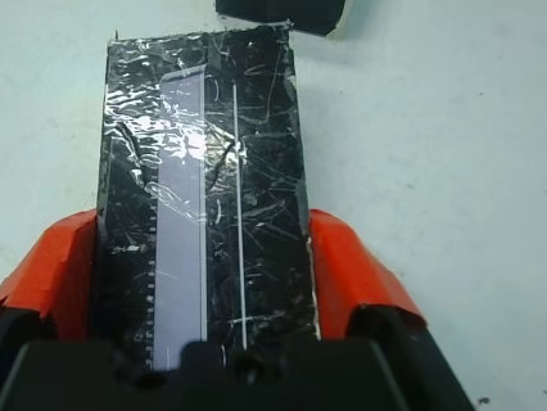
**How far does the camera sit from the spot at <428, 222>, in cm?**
12.9 cm or so.

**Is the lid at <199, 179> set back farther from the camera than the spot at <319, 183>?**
Nope

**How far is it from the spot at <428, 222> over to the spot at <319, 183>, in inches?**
1.4 in or so.

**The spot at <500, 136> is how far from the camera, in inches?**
Around 5.6 in.

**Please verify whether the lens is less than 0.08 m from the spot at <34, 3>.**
Nope

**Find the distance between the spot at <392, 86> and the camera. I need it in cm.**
Roughly 14.8 cm from the viewpoint.

